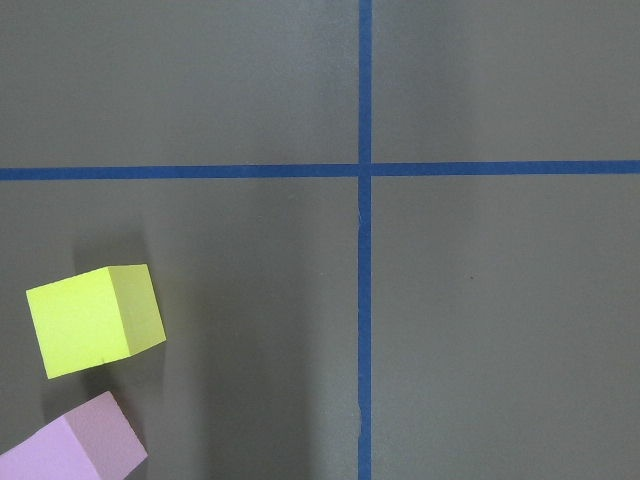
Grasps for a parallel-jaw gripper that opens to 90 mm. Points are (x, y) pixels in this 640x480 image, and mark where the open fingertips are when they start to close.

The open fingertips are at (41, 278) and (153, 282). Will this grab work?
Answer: Yes

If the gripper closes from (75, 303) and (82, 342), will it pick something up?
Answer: No

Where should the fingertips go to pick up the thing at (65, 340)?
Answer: [[101, 375], [131, 257]]

